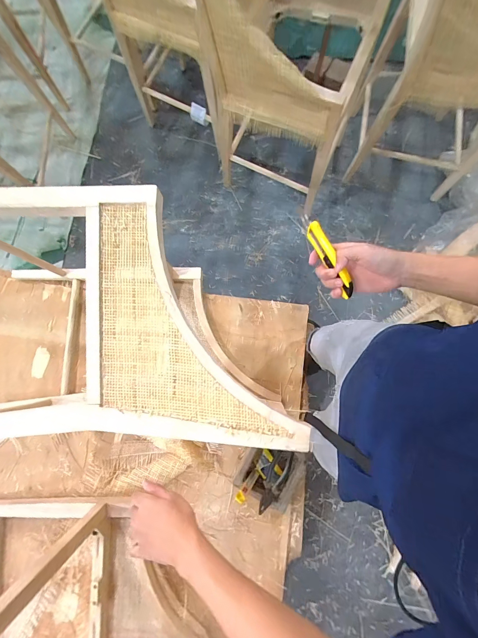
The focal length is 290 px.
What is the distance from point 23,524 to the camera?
90.7 cm

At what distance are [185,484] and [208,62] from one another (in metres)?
1.436

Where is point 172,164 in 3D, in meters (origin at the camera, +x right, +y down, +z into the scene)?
(-0.366, -0.844, 1.608)

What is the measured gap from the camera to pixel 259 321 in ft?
3.346

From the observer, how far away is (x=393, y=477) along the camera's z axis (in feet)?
1.124

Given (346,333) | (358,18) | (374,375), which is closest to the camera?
(374,375)

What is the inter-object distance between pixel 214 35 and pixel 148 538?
1.253 metres

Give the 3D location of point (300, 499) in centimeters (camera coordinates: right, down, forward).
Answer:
(20.0, 58.2, 94.7)

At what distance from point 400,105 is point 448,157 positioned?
58.3cm

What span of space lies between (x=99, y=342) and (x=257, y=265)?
3.511ft

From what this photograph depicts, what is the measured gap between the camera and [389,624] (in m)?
1.181

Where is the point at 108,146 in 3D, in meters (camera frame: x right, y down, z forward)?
(-0.711, -0.942, 1.601)

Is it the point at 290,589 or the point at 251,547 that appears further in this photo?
the point at 290,589

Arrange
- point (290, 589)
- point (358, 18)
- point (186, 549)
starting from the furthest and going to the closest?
1. point (290, 589)
2. point (358, 18)
3. point (186, 549)

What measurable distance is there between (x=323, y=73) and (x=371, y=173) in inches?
20.39

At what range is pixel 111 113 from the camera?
162.2 centimetres

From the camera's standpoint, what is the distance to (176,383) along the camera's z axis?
52.6 centimetres

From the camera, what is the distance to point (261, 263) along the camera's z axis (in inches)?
59.05

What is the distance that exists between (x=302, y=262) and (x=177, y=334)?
1.112 metres

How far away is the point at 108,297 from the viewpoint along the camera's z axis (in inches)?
21.04

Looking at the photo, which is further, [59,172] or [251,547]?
[59,172]

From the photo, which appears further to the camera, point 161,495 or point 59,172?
point 59,172

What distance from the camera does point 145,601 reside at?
2.848 ft
